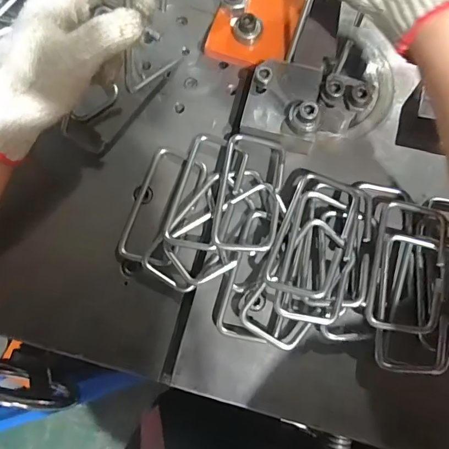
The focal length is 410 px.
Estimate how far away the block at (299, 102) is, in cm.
36.1
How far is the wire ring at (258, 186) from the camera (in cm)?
34.8
